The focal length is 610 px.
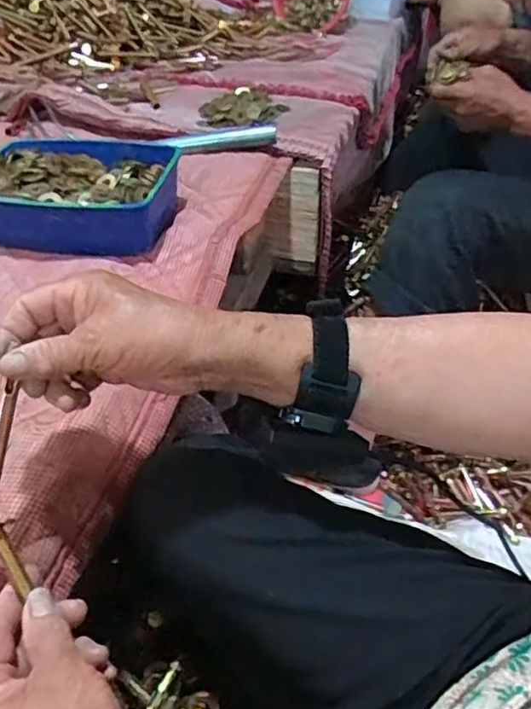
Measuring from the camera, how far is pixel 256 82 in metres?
1.040

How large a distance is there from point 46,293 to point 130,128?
0.577m

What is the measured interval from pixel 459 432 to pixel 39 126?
2.293ft

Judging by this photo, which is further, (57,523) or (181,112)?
(181,112)

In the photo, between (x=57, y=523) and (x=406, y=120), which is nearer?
(x=57, y=523)

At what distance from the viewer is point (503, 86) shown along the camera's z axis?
0.924m

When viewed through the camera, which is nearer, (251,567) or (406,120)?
(251,567)

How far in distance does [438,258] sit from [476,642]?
1.763 ft

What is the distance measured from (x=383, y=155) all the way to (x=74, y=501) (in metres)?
1.267

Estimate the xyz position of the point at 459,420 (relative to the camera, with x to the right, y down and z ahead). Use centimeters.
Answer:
(11.7, 4.0, 36.7)

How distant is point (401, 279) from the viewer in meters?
0.831

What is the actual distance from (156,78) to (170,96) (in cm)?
6.7

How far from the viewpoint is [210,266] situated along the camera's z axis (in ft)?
2.028

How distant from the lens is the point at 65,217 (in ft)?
1.948

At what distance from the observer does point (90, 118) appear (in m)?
0.862

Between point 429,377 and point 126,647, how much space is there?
38.4 centimetres

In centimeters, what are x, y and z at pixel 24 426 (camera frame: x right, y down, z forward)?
(-17.8, 5.3, 45.5)

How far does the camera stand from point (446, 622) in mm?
389

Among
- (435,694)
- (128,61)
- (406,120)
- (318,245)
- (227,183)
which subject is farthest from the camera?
(406,120)

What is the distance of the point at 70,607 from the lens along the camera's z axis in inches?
13.89

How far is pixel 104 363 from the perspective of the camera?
348 mm

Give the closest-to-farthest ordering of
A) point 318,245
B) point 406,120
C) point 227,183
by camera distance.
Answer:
point 227,183 → point 318,245 → point 406,120

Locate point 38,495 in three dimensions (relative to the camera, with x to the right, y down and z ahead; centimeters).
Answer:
(-15.3, 9.5, 41.7)
